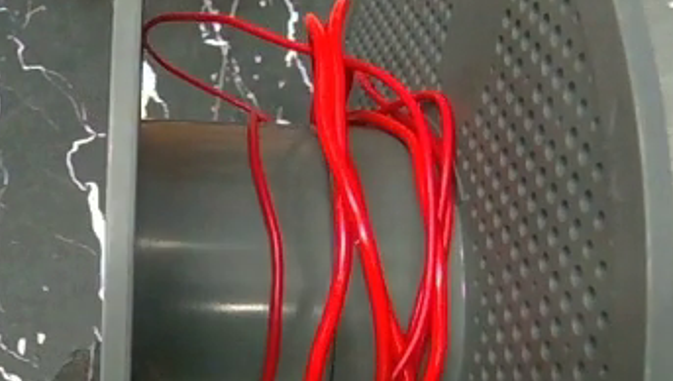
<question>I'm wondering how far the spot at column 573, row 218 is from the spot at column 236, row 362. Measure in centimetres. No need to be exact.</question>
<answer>6 cm</answer>
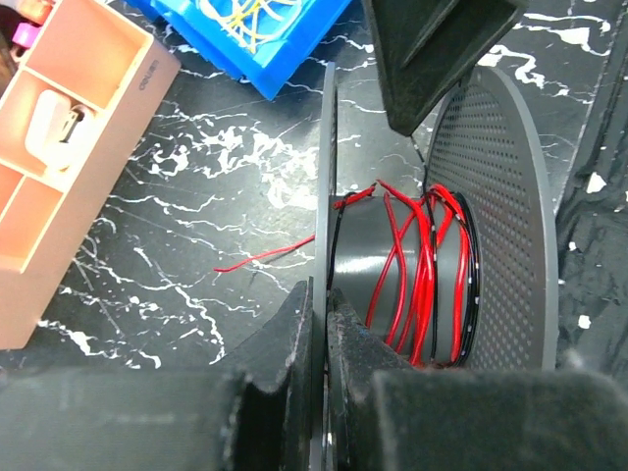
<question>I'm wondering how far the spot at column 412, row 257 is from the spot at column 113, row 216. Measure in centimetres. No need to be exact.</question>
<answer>34 cm</answer>
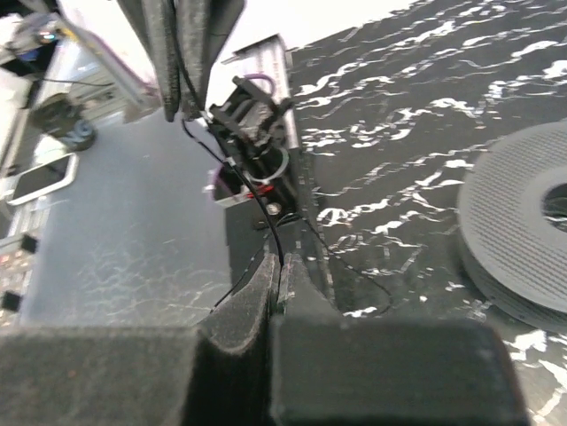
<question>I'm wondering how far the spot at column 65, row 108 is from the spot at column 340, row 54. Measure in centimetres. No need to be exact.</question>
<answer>53 cm</answer>
